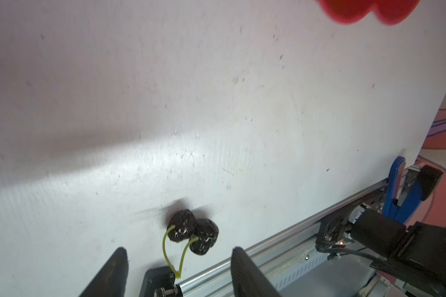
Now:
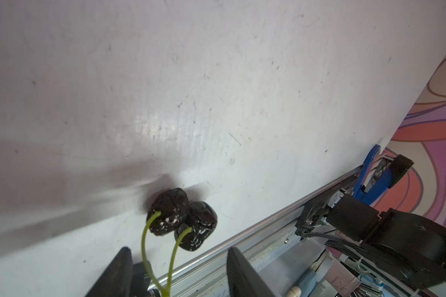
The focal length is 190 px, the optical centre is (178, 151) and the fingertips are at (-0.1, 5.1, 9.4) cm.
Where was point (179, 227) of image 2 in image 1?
[190, 236]
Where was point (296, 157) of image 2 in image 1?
[292, 178]
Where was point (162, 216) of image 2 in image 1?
[176, 228]
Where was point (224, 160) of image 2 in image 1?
[222, 187]
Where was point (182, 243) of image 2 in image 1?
[193, 249]
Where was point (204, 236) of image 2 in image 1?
[209, 243]
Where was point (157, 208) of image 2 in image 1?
[172, 223]
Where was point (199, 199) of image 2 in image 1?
[205, 217]
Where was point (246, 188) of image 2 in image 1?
[246, 207]
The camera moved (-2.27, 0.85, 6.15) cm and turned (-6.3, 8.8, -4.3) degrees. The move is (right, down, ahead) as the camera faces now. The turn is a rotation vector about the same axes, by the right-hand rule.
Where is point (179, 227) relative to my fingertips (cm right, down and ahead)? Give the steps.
In image 1: (190, 236)
Lens distortion: small
With the camera's turn undone = (190, 236) rotated by (6.3, -8.8, 4.3) degrees = (155, 212)
Parallax in x = 155 - 179 = -24 px
Pixels from centre = 155 - 178 = -23 px
Depth = (focal length * move right - pixels from centre * move ahead) / parallax = (190 * (-2.27) - (-23) * 6.15) / (-24) = (-431.3 - (-141.45)) / (-24) = -289.85 / (-24) = 12.1 cm
Right of the camera ~ 0.1 cm
Down from the camera ~ 4.5 cm
From the fingertips = (right, down, depth) - fingertips = (0.1, 4.5, 12.1) - (-0.1, 5.1, 9.4) = (0.2, -0.6, 2.7) cm
Would the fingertips close on that exact spot? no
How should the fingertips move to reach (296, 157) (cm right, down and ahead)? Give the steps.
In image 1: (292, 178)
Lens distortion: small
With the camera's turn undone = (292, 178) rotated by (6.3, -8.8, 4.3) degrees = (253, 162)
Parallax in x = 253 - 296 = -43 px
Pixels from centre = 253 - 178 = 75 px
Depth = (focal length * move right - pixels from centre * move ahead) / parallax = (190 * (-2.27) - 75 * 6.15) / (-43) = (-431.3 - 461.25) / (-43) = -892.55 / (-43) = 20.8 cm
Right of the camera = (x - centre x) * depth / focal length = (296 - 178) * 20.8 / 190 = 12.9 cm
Down from the camera = (y - centre y) * depth / focal length = (157 - 151) * 20.8 / 190 = 0.7 cm
From the fingertips = (right, down, depth) - fingertips = (12.9, 0.7, 20.8) - (-0.1, 5.1, 9.4) = (13.0, -4.4, 11.4) cm
Would the fingertips close on that exact spot? no
